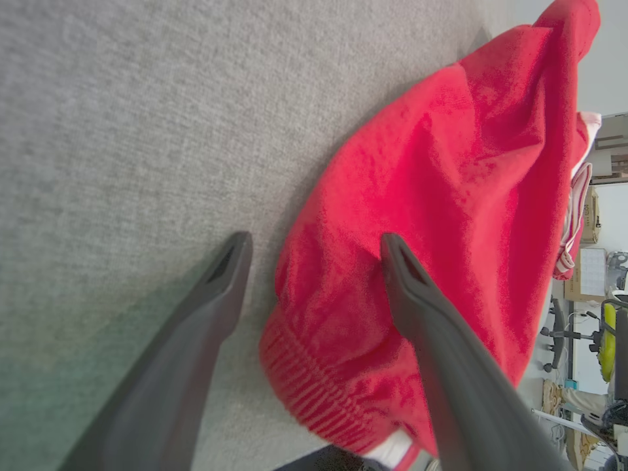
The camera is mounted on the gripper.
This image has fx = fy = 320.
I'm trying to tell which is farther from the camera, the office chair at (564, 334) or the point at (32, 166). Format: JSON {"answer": "office chair at (564, 334)"}
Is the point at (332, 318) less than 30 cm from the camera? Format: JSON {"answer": true}
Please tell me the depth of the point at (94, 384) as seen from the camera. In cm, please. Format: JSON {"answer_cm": 7.5}
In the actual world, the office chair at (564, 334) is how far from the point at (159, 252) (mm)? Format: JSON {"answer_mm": 3050}
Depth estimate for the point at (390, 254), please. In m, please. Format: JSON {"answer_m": 0.097}
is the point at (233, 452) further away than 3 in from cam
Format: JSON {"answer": true}
